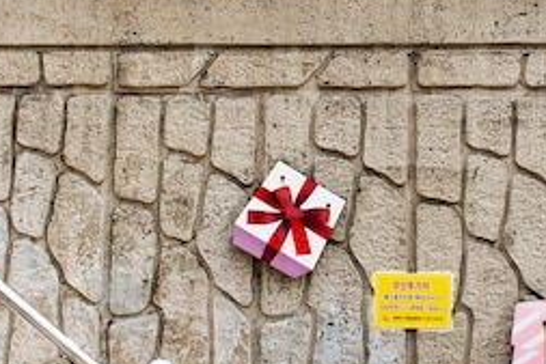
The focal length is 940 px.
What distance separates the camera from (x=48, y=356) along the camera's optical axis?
3.26 m

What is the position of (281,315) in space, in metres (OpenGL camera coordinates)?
(0.03, -0.44, -3.16)

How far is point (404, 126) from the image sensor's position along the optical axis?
125 inches

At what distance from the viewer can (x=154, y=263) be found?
10.6 feet

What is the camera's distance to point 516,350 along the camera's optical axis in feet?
9.88

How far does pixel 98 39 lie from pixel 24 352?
1.08 metres

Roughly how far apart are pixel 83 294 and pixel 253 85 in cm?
90

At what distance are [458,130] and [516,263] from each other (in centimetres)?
49

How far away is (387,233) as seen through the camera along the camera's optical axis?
10.3ft

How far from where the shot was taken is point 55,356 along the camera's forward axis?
318cm

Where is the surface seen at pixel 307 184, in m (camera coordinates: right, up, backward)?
(0.12, -0.01, -3.14)

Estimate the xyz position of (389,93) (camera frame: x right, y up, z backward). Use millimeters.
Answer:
(400, 303, -3185)

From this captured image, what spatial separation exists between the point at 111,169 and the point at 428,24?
120 cm

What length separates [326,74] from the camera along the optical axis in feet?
10.5

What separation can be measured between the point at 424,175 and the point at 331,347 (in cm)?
65

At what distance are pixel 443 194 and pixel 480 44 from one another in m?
0.53

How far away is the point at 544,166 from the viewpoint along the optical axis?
311cm

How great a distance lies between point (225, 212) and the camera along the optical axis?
3.21m
